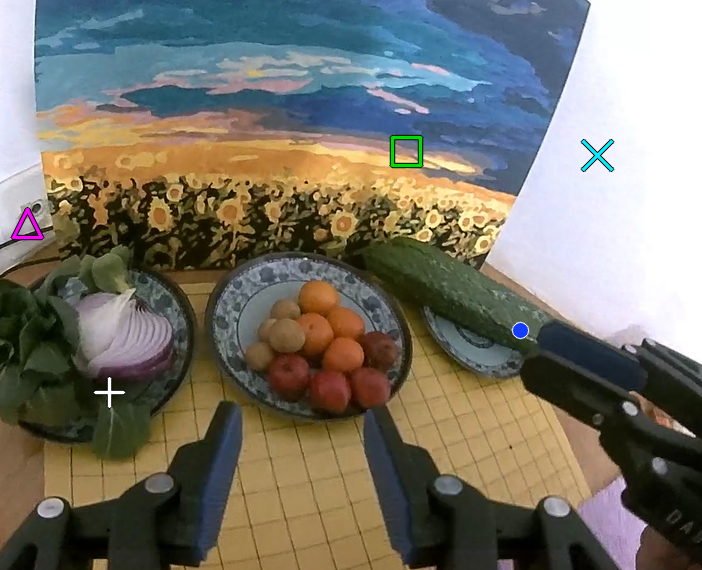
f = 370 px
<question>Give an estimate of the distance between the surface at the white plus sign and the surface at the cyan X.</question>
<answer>541 millimeters.</answer>
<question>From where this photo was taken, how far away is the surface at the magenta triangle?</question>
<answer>259 millimeters.</answer>
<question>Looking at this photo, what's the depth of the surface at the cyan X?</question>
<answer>364 millimeters.</answer>
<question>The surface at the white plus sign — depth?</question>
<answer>192 millimeters.</answer>
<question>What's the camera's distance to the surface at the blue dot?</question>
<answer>353 millimeters.</answer>
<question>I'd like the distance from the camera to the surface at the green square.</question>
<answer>334 millimeters.</answer>
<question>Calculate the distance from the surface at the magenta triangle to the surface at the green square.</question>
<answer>378 millimeters.</answer>
